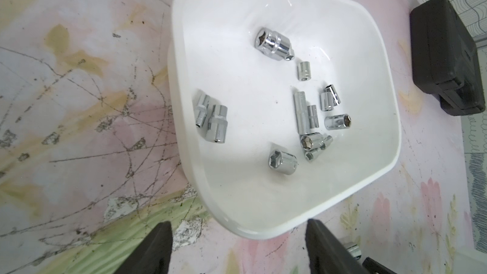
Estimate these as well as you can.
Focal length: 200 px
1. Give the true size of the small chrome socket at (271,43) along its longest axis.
48 mm
